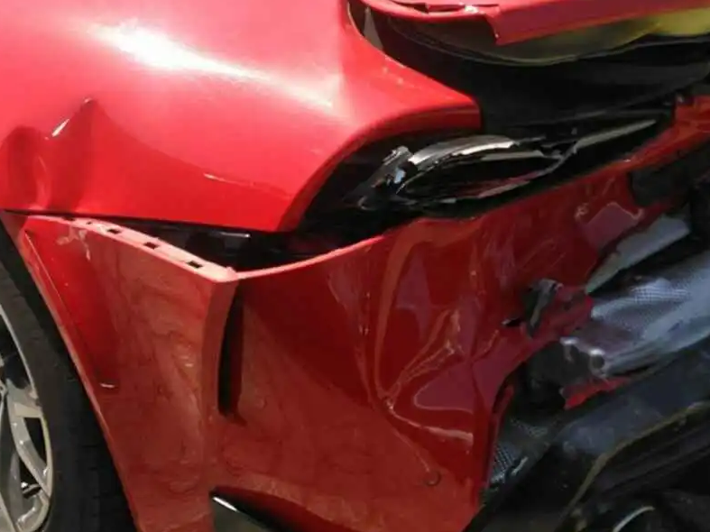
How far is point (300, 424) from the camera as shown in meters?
1.74

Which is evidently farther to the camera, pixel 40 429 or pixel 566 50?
pixel 40 429

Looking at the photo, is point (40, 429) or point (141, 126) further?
point (40, 429)

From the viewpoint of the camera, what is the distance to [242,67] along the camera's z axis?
1699 millimetres

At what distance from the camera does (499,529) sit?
175 cm

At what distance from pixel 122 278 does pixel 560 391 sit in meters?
0.61

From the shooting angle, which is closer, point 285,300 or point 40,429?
point 285,300

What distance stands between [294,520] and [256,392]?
0.21 metres

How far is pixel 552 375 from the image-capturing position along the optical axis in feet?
5.76

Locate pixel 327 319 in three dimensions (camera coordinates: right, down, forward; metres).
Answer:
(-0.04, 0.07, 1.64)

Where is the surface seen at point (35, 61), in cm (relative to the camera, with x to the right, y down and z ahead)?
(-47, -30, 187)

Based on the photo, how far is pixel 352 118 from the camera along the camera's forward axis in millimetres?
1597

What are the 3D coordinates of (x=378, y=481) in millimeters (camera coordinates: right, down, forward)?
(28, 280, 1733)

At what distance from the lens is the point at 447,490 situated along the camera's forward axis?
5.63ft

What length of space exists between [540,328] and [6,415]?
3.28ft

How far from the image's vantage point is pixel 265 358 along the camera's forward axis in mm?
1713

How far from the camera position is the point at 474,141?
1630 millimetres

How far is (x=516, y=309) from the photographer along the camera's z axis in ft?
5.70

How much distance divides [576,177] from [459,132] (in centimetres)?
21

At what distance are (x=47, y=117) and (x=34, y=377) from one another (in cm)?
44

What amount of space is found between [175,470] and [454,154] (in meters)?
0.65
